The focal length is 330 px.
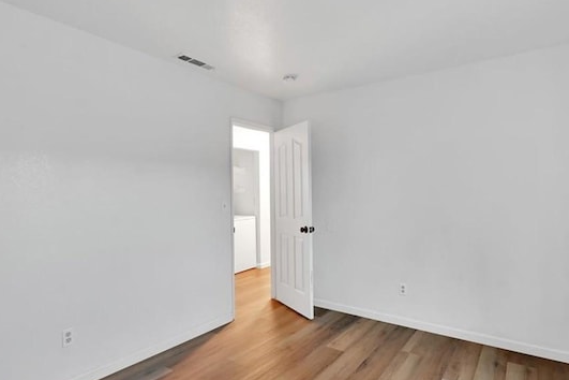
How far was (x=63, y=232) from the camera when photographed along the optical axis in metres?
2.21

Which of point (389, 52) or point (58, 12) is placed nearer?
point (58, 12)

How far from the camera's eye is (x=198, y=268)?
3.15 meters

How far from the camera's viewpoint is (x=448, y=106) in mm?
3139

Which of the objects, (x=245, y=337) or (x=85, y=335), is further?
(x=245, y=337)

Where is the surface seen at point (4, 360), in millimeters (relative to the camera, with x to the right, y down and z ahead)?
(-1668, 1012, 1947)

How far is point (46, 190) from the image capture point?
7.02 ft

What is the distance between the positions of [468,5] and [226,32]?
62.0 inches

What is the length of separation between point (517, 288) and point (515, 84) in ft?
5.59

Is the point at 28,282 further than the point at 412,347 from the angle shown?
No

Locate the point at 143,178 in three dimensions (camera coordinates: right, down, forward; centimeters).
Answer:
(-116, -9, 270)

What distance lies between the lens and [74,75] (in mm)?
2288

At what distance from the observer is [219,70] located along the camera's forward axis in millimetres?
3093

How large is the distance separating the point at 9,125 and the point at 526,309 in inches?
158

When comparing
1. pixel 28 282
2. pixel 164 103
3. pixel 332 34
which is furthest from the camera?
pixel 164 103

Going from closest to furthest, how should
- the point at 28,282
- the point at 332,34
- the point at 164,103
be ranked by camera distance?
the point at 28,282, the point at 332,34, the point at 164,103

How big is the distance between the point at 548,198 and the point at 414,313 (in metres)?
1.55

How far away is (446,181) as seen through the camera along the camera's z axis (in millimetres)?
3149

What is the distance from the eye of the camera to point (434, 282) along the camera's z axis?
10.6 ft

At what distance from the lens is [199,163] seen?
125 inches

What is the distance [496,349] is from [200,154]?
3.12 metres

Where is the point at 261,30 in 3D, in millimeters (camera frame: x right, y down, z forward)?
(-160, -1119, 2341)

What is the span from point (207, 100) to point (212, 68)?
33 cm
